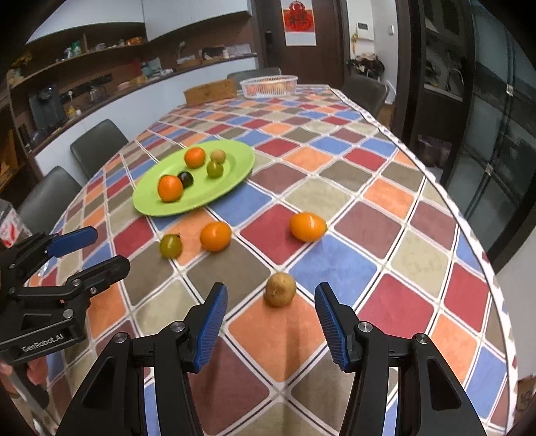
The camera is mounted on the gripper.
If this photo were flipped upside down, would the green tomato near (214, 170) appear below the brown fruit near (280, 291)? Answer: Yes.
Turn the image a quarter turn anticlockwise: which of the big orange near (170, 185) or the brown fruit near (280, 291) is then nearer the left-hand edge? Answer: The big orange.
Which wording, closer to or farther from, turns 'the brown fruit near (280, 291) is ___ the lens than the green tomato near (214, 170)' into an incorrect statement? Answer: Farther from.
